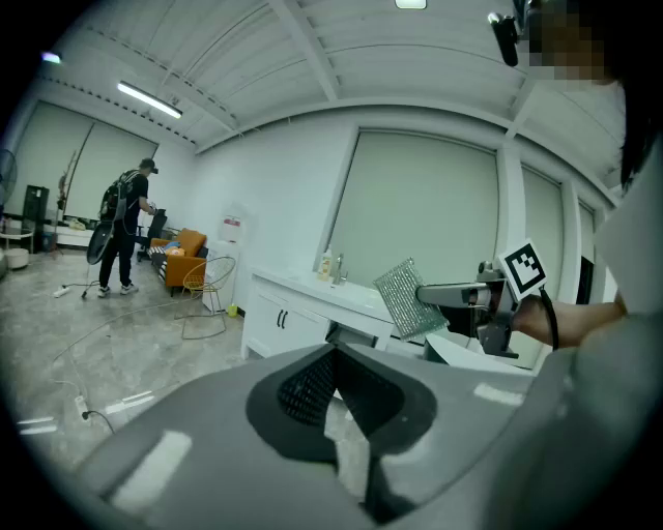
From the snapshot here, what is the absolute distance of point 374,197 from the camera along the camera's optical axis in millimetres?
1370

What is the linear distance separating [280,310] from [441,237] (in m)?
1.36

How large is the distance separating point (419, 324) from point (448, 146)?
184.8cm

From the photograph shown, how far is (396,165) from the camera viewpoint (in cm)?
130.1

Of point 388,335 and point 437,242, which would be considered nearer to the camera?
point 388,335

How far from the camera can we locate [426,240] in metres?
1.19

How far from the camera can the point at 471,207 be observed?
1.04 m

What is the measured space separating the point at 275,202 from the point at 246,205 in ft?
1.68

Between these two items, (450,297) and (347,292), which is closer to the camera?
(450,297)

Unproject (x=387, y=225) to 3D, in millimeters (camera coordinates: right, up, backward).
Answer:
(489, 355, -1314)

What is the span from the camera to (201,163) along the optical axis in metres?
2.62

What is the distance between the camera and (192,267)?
1605 millimetres

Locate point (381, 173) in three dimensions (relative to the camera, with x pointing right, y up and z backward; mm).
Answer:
(476, 893, -1353)

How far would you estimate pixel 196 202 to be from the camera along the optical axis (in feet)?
7.97

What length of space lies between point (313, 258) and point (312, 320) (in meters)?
0.67

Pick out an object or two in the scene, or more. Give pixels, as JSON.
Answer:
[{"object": "orange chair", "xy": [183, 253]}]

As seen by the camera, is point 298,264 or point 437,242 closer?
point 437,242

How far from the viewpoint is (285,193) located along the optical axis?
1.58 metres
